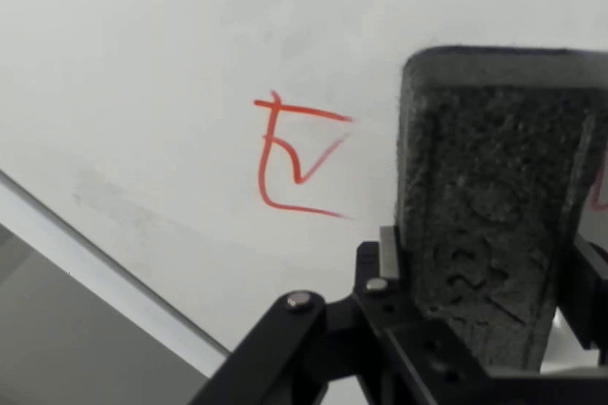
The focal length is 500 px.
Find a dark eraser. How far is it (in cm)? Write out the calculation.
Pixel: (505, 119)
Endpoints: (397, 201), (580, 211)
Apparent span = sqrt((580 - 397)^2 + (211 - 201)^2) = 183 px
Real span: about 5.0 cm
Depth = focal length * real span / apparent span = 500 * 5.0 / 183 = 13.7 cm
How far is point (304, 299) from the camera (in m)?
0.119
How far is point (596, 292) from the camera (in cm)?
12.8
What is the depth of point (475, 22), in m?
0.139
